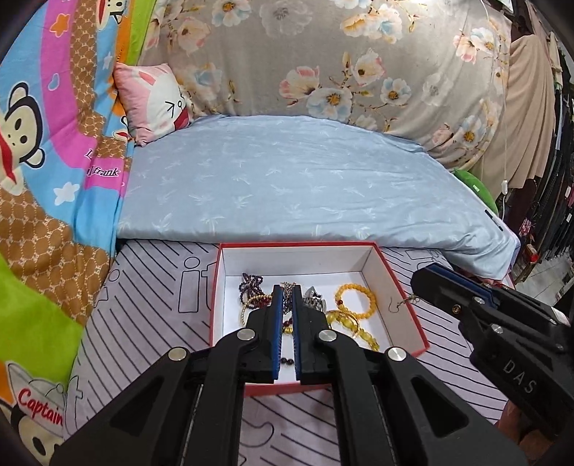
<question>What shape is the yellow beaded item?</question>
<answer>Round, like a ring</answer>
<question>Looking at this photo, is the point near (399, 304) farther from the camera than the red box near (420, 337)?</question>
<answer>Yes.</answer>
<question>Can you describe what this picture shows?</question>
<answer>My black gripper is over an open box with a red rim and white inside that holds beaded jewelry, on a line-patterned sheet with blue bedding, a floral cover and a colorful cartoon fabric around it.</answer>
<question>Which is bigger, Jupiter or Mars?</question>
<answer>Jupiter</answer>
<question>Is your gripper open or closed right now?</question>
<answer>Slightly open</answer>
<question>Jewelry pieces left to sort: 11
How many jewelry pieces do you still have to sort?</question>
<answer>11 pieces</answer>
